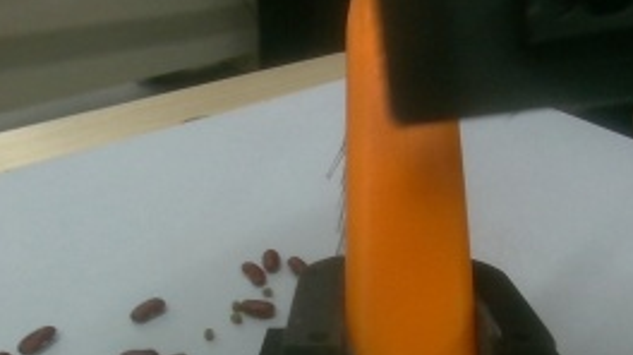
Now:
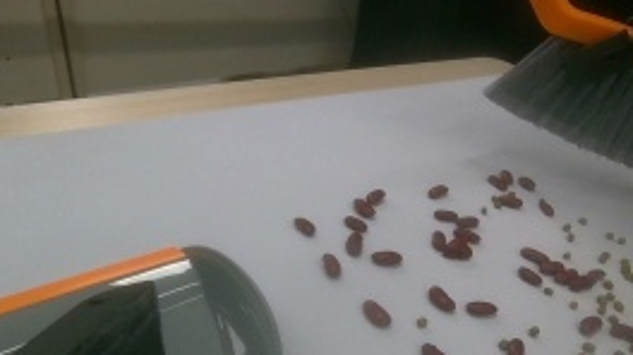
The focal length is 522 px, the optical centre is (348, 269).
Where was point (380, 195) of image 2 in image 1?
[41, 336]
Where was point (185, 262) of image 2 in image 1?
out of view
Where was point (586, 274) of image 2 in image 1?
out of view
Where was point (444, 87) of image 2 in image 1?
[248, 113]
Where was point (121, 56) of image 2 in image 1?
out of view
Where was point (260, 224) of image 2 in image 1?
out of view
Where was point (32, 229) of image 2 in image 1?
out of view
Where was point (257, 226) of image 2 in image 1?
out of view
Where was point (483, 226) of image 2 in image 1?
out of view
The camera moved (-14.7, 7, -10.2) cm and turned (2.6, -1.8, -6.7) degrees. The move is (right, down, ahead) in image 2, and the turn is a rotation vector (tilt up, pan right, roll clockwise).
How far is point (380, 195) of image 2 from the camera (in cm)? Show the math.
Match in image 1: (41, 336)
Lens distortion: small
Corrected for the turn = (41, 336) rotated by (-2.6, 1.8, 6.7) degrees = (54, 324)
Parallax in x = 54 - 380 = -326 px
Pixels from centre = 54 - 348 = -294 px
Depth = (focal length × move right - pixels from centre × move ahead) / parallax = (522 × (-14.7) - (-294) × (-10.2)) / (-326) = (-7673.4 - 2998.8) / (-326) = -10672.2 / (-326) = 32.7 cm
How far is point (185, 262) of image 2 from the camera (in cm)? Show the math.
Match in image 1: out of view, so can't triangulate
Depth ≈ 24.1 cm
